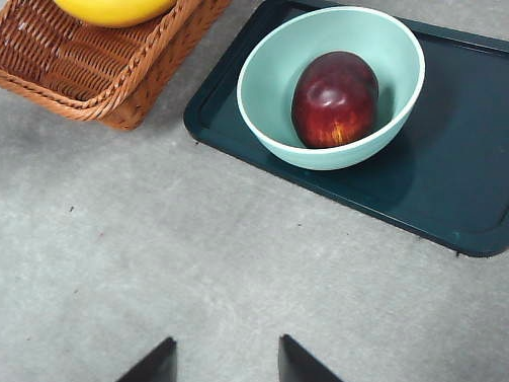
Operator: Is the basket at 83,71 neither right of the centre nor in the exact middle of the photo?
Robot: Yes.
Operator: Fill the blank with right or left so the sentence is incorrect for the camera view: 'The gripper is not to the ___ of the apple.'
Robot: Left.
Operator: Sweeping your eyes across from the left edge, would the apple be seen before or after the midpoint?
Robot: After.
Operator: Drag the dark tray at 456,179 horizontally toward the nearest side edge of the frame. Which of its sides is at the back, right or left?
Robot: Left.
